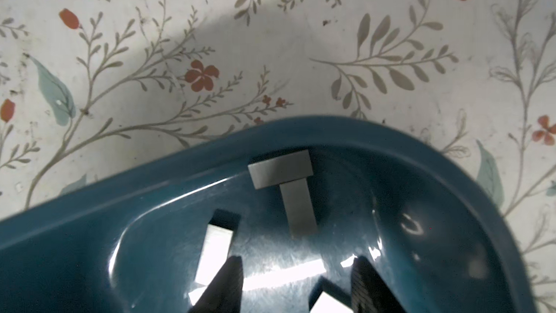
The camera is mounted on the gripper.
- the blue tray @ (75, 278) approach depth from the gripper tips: 5 millimetres
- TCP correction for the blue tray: left by 91 millimetres, down by 11 millimetres
